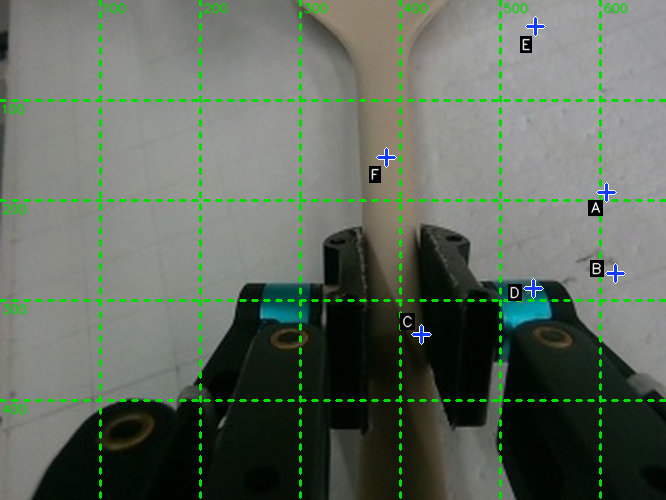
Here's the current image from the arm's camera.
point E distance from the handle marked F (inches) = 3.4
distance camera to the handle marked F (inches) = 4.6
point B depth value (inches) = 4.4
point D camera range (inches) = 3.0
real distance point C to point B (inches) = 2.3
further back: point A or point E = point E
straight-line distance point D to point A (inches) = 2.6
